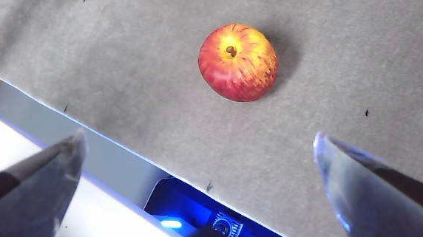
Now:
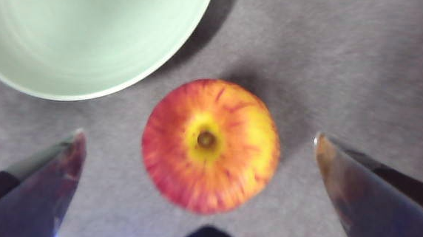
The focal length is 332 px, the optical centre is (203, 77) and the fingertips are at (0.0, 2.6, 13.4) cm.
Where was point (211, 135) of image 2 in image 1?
[233, 47]
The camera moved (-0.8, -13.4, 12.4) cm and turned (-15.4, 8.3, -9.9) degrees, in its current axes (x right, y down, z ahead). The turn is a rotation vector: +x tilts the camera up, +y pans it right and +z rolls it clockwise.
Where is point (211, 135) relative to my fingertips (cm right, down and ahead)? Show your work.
Match in image 1: (233, 47)
Lens distortion: small
With the camera's turn undone = (233, 47) rotated by (15.4, -8.3, 9.9) degrees = (198, -45)
Shift in y = -45 - 135 = -180 px
Pixels from centre = -45 - 77 = -122 px
Depth = (focal length * move down - pixels from centre * move ahead) / shift = (332 * (-13.4) - (-122) * 12.4) / (-180) = (-4448.8 - (-1512.8)) / (-180) = -2936 / (-180) = 16.3 cm
Right of the camera = (x - centre x) * depth / focal length = (211 - 203) * 16.3 / 332 = 0.4 cm
Down from the camera = (y - centre y) * depth / focal length = (135 - 77) * 16.3 / 332 = 2.8 cm
Offset = (right, down, depth) - fingertips = (0.4, 2.8, 16.3) - (0.0, 2.6, 13.4) = (0.4, 0.2, 2.9) cm
Between the fingers? no
